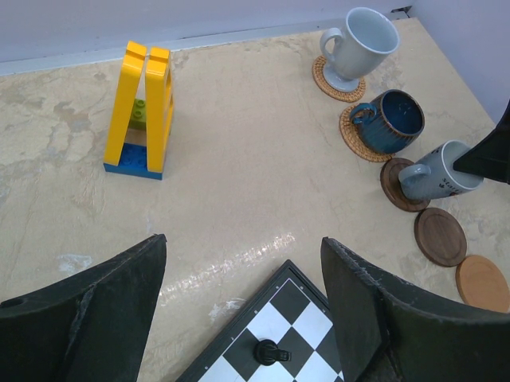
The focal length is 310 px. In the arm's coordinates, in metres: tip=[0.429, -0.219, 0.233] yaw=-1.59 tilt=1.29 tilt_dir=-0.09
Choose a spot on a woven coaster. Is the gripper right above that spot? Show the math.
Woven coaster: pixel (355, 95)
Going straight down, the gripper lands at: (199, 296)
Gap right in the picture ≈ 0.229 m
Gap up in the picture ≈ 0.325 m
Picture right, in the arm's axes = (cos(yaw), sin(yaw)) = (cos(-1.59), sin(-1.59)) = (-0.019, -1.000)
Picture up, in the arm's axes = (-sin(yaw), cos(yaw)) = (1.000, -0.019)
Move = gap right * picture right + gap up * picture up = 0.229 * (-0.019, -1.000) + 0.325 * (1.000, -0.019) = (0.321, -0.235) m
Target = tip + move = (0.429, -0.219) + (0.321, -0.235) = (0.750, -0.454) m
Length of the move = sqrt(0.321^2 + (-0.235)^2) = 0.398 m
Lined up (within 0.02 m)? 0.398 >= 0.02, so no
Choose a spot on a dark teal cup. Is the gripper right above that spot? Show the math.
Dark teal cup: pixel (402, 123)
Going straight down, the gripper lands at: (199, 296)
Gap right in the picture ≈ 0.281 m
Gap up in the picture ≈ 0.255 m
Picture right, in the arm's axes = (cos(yaw), sin(yaw)) = (cos(-1.59), sin(-1.59)) = (-0.019, -1.000)
Picture up, in the arm's axes = (-sin(yaw), cos(yaw)) = (1.000, -0.019)
Move = gap right * picture right + gap up * picture up = 0.281 * (-0.019, -1.000) + 0.255 * (1.000, -0.019) = (0.250, -0.286) m
Target = tip + move = (0.429, -0.219) + (0.250, -0.286) = (0.679, -0.505) m
Length of the move = sqrt(0.250^2 + (-0.286)^2) = 0.380 m
Lined up (within 0.02 m)? 0.380 >= 0.02, so no
